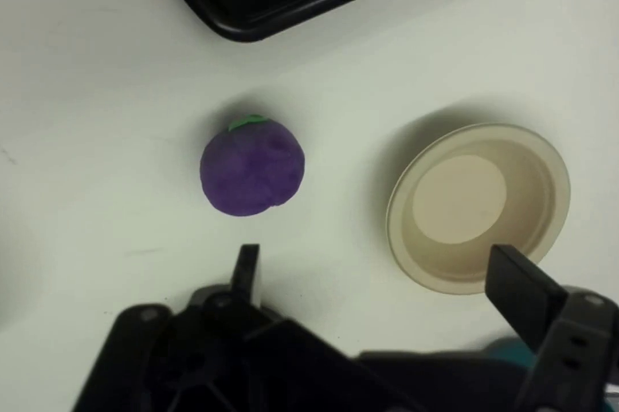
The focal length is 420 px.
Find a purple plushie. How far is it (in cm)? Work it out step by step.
Pixel: (253, 161)
Edge pixels: (202, 185), (300, 145)
Apparent size = √((300 − 202)² + (185 − 145)²) = 106 px
Actual size ≈ 7.7 cm
Distance = focal length × actual size / apparent size = 420 × 7.7 / 106 = 30.5 cm
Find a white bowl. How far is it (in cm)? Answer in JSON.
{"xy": [482, 192], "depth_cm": 38.6}
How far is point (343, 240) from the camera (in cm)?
39.6
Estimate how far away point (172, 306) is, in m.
0.410
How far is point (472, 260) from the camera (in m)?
0.398
